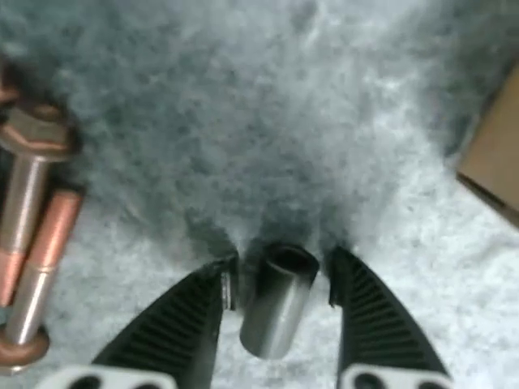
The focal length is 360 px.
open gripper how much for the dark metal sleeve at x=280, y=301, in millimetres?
15

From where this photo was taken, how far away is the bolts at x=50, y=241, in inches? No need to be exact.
4

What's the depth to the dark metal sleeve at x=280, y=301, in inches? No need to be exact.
4

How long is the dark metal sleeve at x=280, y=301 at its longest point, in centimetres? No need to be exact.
4

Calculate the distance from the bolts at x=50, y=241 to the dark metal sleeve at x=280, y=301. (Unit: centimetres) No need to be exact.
7

